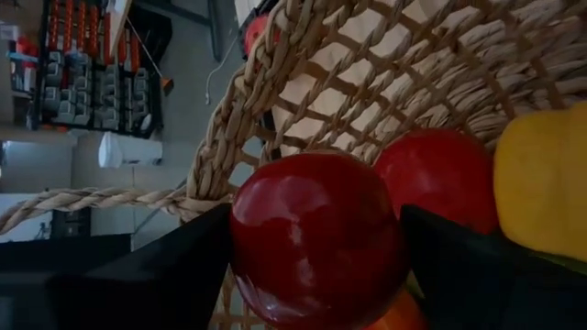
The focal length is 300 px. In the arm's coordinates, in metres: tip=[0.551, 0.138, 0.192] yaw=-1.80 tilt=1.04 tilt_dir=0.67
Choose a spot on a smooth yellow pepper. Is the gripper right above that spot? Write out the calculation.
Smooth yellow pepper: at (543, 179)
Going straight down, the gripper lands at: (323, 219)
Offset right in the picture ≈ 0.043 m
Offset up in the picture ≈ 0.020 m
Picture right, in the arm's axes = (cos(yaw), sin(yaw)) = (cos(-1.80), sin(-1.80)) = (-0.227, -0.974)
Picture up, in the arm's axes = (-sin(yaw), cos(yaw)) = (0.974, -0.227)
Move = offset right × picture right + offset up × picture up = 0.043 × (-0.227, -0.974) + 0.020 × (0.974, -0.227) = (0.010, -0.046) m
Target = tip + move = (0.551, 0.138) + (0.010, -0.046) = (0.561, 0.092) m
Distance to move = √(0.010² + (-0.046)²) = 0.047 m
Lined up (within 0.02 m)? 0.047 ≥ 0.02, so no
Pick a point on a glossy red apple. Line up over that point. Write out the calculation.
Glossy red apple: at (315, 239)
Going straight down, the gripper lands at: (323, 219)
Offset right in the picture ≈ 0.018 m (as if seen from straight overhead; perspective puts the point's pixel left of the landing spot)
Offset up in the picture ≈ -0.006 m
Picture right, in the arm's axes = (cos(yaw), sin(yaw)) = (cos(-1.80), sin(-1.80)) = (-0.227, -0.974)
Picture up, in the arm's axes = (-sin(yaw), cos(yaw)) = (0.974, -0.227)
Move = offset right × picture right + offset up × picture up = 0.018 × (-0.227, -0.974) + (-0.006) × (0.974, -0.227) = (-0.010, -0.016) m
Target = tip + move = (0.551, 0.138) + (-0.010, -0.016) = (0.541, 0.122) m
Distance to move = √((-0.010)² + (-0.016)²) = 0.019 m
Lined up already (within 0.02 m)? 0.019 < 0.02, so yes
